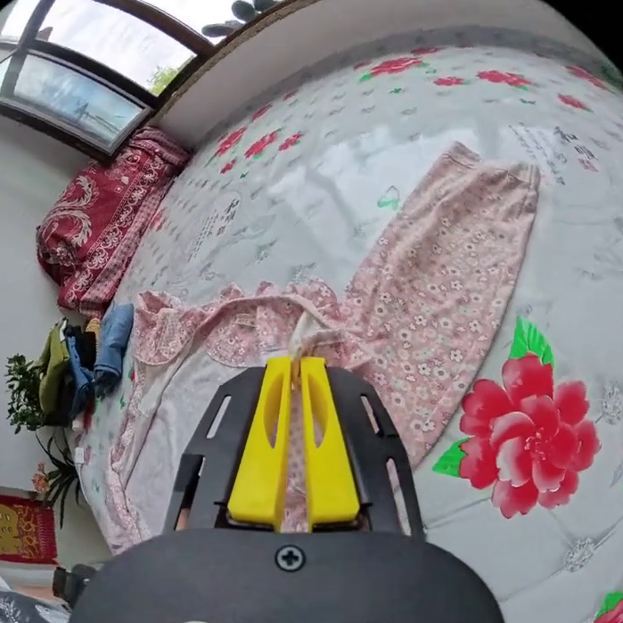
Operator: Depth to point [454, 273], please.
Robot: approximately 22.3 centimeters
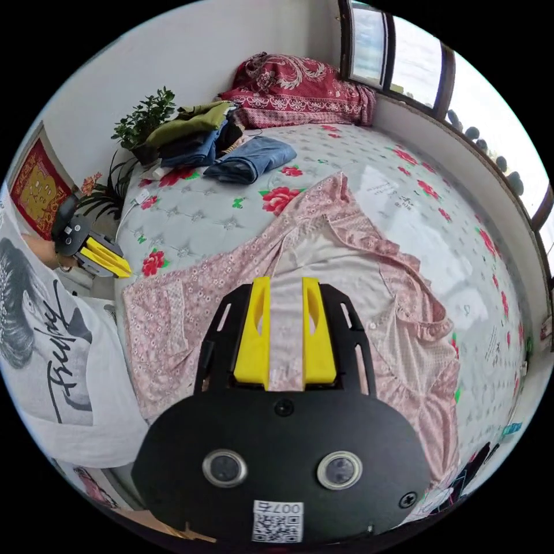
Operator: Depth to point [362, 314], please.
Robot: approximately 26.2 centimeters
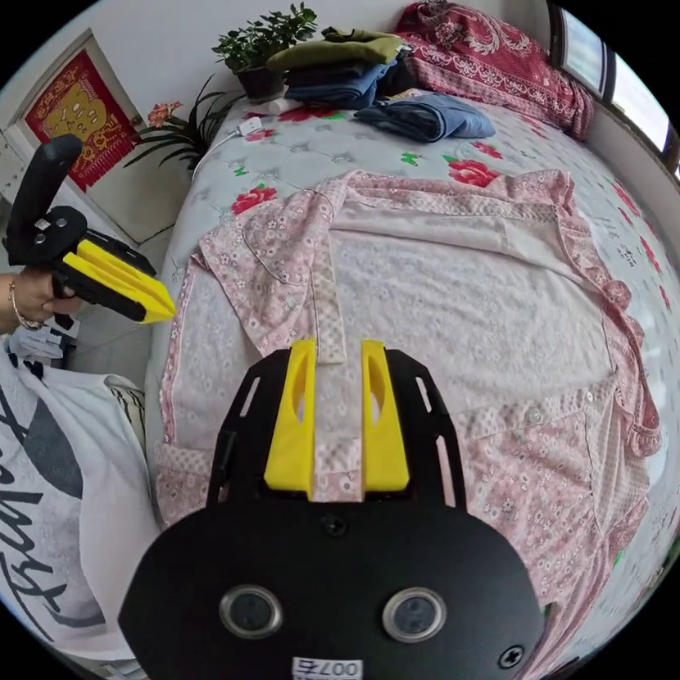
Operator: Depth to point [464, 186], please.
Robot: approximately 23.1 centimeters
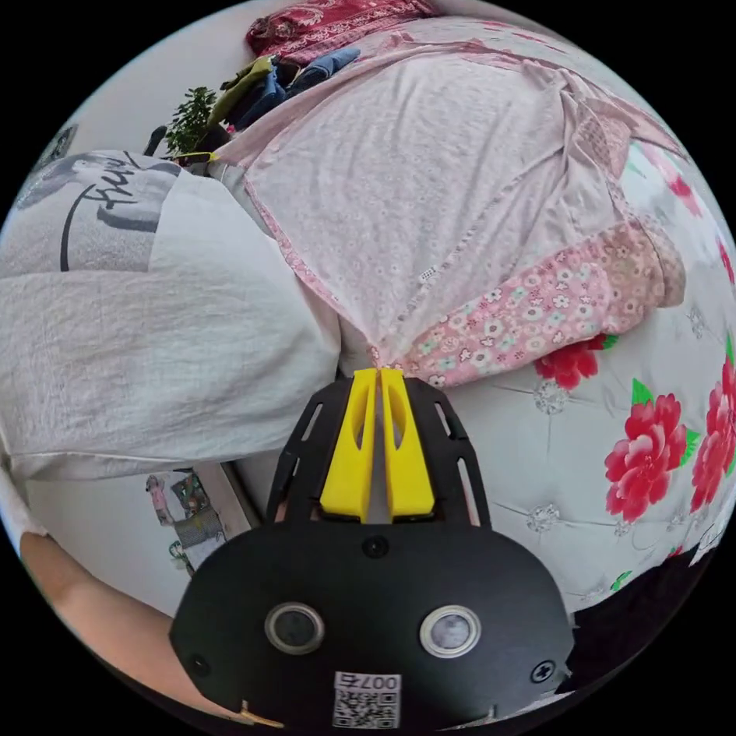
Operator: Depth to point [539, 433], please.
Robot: approximately 13.2 centimeters
